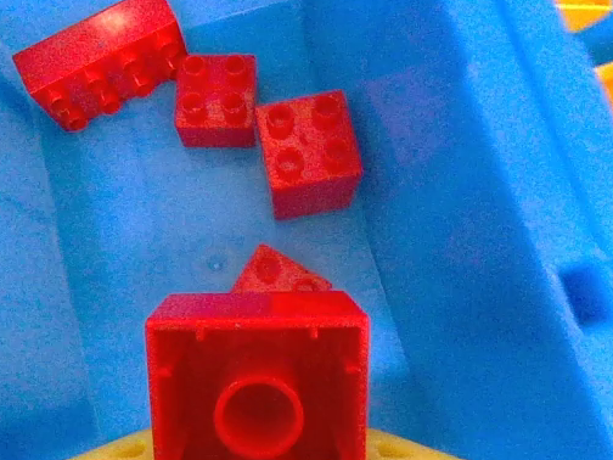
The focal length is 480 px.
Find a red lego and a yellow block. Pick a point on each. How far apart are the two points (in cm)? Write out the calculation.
Red lego: at (111, 57), depth ~ 18.1 cm
Yellow block: at (584, 3), depth ~ 18.2 cm
Difference across the image ~ 18.3 cm
Depth difference = 18.2 - 18.1 = 0.1 cm
Straight-line distance = sqrt(difference across the image**2 + depth difference**2) = sqrt(18.3**2 + 0.1**2) = 18.3 cm
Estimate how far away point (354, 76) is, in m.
0.159
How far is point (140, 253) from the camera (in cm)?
20.0
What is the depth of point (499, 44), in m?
0.089
